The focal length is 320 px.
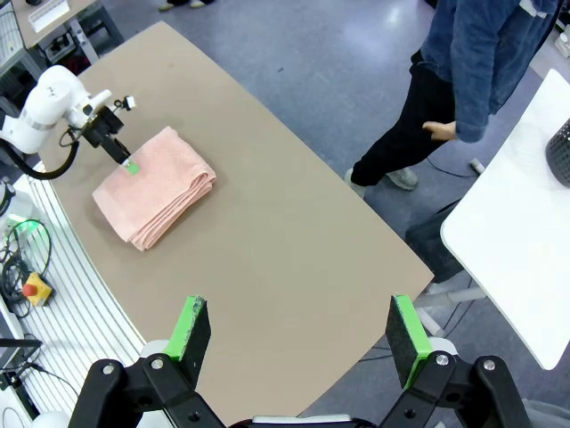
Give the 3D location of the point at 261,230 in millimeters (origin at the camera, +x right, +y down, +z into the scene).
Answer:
(-56, 24, 728)

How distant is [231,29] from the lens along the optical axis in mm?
2079

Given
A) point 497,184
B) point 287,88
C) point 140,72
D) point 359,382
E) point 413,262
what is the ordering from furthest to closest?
point 287,88, point 359,382, point 140,72, point 497,184, point 413,262

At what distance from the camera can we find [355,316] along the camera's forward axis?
67.8 cm

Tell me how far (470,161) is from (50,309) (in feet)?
7.526

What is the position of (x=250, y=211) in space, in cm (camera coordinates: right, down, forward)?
(-8.2, -1.9, 74.1)

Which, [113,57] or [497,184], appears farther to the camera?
[113,57]

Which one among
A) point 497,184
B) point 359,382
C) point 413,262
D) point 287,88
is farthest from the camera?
point 287,88

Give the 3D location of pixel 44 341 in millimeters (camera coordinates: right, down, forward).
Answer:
(-753, 379, 748)

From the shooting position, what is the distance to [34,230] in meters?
0.839

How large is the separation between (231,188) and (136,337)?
0.479 meters

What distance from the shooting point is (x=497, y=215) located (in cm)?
77.0

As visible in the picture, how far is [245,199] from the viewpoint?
749mm

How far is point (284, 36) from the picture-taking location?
2070 millimetres

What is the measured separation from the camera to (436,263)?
1.486 metres

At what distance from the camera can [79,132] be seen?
0.614 meters

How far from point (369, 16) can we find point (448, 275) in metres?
2.060

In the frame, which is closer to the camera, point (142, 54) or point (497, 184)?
point (497, 184)

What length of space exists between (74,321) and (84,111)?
59.6 cm

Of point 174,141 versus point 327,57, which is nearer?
point 174,141

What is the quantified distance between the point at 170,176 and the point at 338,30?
2047 millimetres

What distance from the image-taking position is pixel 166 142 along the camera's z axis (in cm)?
72.4

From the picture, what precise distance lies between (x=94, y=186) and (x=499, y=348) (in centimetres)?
208.4
